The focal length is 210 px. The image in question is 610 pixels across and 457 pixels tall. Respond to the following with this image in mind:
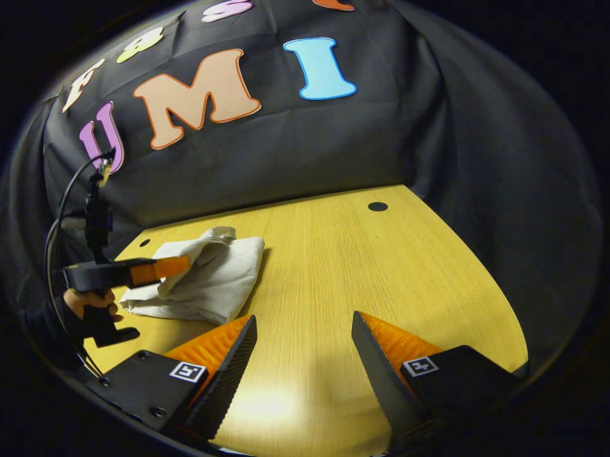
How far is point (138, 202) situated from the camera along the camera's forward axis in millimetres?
600

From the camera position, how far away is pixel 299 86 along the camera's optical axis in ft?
1.495

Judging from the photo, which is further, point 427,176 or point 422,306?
point 427,176

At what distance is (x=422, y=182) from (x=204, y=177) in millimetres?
760

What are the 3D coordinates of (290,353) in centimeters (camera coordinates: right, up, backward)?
(-1.8, -19.3, -22.8)

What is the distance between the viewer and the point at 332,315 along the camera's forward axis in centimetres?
27.5

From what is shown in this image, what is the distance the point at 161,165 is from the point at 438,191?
3.302ft

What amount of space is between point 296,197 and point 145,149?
0.584m

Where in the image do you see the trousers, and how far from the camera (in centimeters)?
(216, 279), 34.5 centimeters

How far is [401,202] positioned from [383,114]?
1.048 feet

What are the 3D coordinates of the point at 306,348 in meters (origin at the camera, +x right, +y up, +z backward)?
(0.003, -0.184, -0.233)

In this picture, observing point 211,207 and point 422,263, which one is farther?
point 211,207

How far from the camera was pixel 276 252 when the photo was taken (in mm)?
453

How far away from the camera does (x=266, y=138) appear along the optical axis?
0.545 m

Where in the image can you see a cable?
(67, 190)

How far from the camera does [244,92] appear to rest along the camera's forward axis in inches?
17.58

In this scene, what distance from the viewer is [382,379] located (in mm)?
68

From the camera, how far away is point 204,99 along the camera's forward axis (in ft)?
1.397

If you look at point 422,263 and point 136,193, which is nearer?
point 422,263
